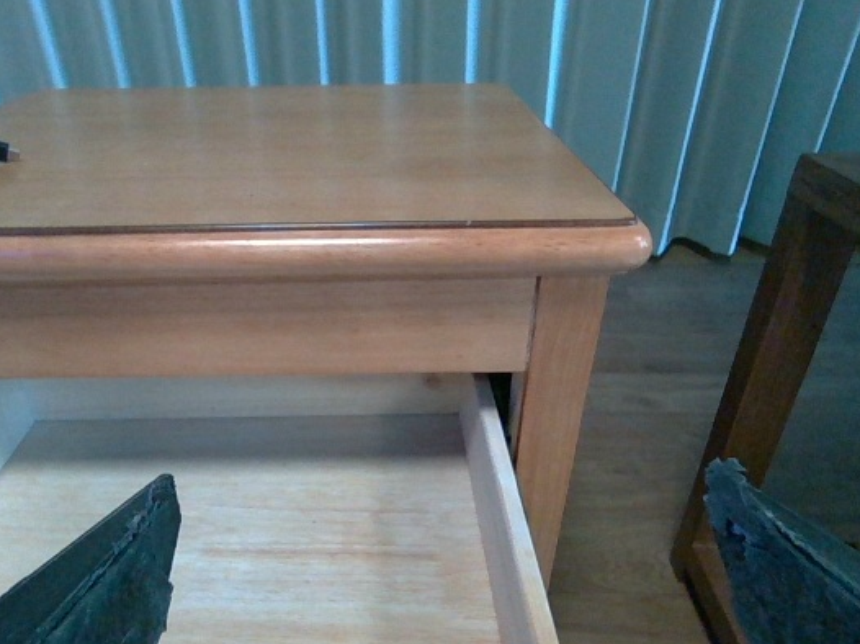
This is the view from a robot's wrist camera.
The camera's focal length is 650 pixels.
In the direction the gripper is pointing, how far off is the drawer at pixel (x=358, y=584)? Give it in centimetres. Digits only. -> 17.8
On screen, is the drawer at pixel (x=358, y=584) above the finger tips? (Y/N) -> N.
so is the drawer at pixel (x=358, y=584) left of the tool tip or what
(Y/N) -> Y.
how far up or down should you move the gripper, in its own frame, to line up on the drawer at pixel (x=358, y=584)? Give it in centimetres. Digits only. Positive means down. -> 23.5
